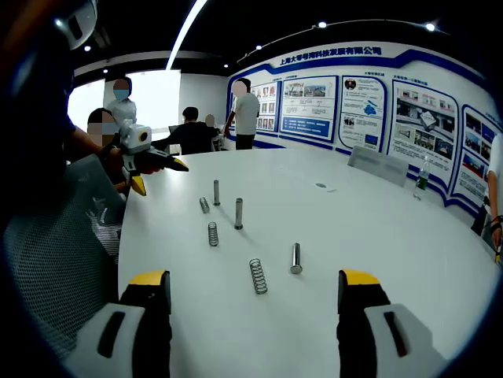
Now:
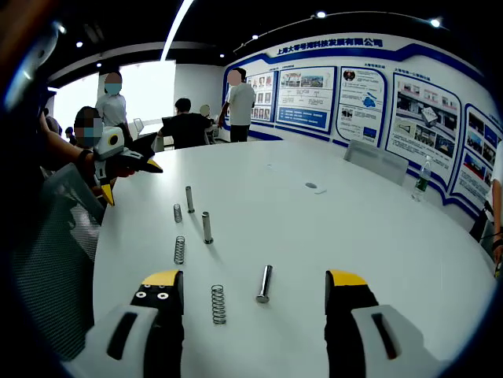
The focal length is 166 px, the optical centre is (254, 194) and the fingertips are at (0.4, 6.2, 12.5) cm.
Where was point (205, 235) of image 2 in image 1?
[237, 220]
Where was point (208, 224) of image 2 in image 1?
[241, 210]
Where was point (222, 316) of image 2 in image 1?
[264, 285]
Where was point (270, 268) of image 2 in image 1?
[298, 245]
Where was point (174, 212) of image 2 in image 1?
[201, 204]
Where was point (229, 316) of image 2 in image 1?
[269, 287]
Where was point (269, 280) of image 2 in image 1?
[299, 255]
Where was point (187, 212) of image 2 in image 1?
[213, 204]
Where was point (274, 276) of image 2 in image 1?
[303, 252]
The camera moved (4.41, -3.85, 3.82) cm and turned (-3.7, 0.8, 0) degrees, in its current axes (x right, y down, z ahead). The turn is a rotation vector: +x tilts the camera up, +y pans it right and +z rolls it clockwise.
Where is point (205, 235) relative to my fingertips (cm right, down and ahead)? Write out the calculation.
Same point in image 1: (237, 220)
Lens distortion: small
With the camera's turn undone = (237, 220) rotated by (3.7, -0.8, 0) degrees = (235, 209)
Disparity in x = 235 - 205 = 30 px
Pixels from centre = 235 - 254 = -19 px
Depth = (focal length × move right - pixels from centre × move ahead) / disparity = (166 × 4.41 - (-19) × 3.82) / 30 = (732.06 - (-72.58)) / 30 = 804.64 / 30 = 26.8 cm
Right of the camera ≈ -8.3 cm
Down from the camera ≈ 6.9 cm
From the fingertips = (right, down, depth) - fingertips = (-8.3, 6.9, 26.8) - (0.4, 6.2, 12.5) = (-8.7, 0.7, 14.3) cm
Between the fingers? no
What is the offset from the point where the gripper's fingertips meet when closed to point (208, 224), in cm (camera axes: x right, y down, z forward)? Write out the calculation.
Same point in image 1: (241, 210)
Lens distortion: small
With the camera's turn undone = (241, 210) rotated by (3.7, -0.8, 0) degrees = (239, 199)
Disparity in x = 239 - 208 = 31 px
Pixels from centre = 239 - 254 = -15 px
Depth = (focal length × move right - pixels from centre × move ahead) / disparity = (166 × 4.41 - (-15) × 3.82) / 31 = (732.06 - (-57.3)) / 31 = 789.36 / 31 = 25.5 cm
Right of the camera ≈ -7.3 cm
Down from the camera ≈ 4.8 cm
From the fingertips = (right, down, depth) - fingertips = (-7.3, 4.8, 25.5) - (0.4, 6.2, 12.5) = (-7.7, -1.4, 13.0) cm
Between the fingers? no
